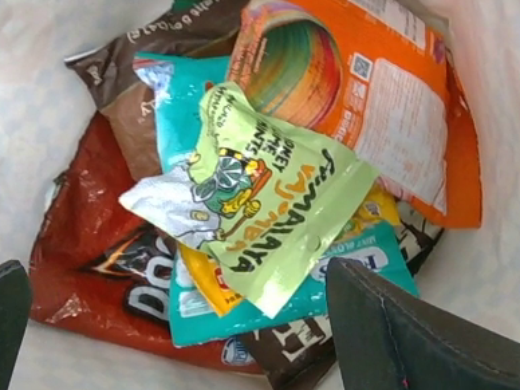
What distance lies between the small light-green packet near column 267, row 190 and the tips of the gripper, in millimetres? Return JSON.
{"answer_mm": 96}
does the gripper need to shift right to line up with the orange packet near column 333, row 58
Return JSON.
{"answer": true}
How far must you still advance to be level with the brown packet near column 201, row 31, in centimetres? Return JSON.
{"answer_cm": 20.4}
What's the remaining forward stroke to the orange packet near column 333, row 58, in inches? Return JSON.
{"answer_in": 5.3}
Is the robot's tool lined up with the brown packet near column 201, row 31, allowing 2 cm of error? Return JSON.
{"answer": false}
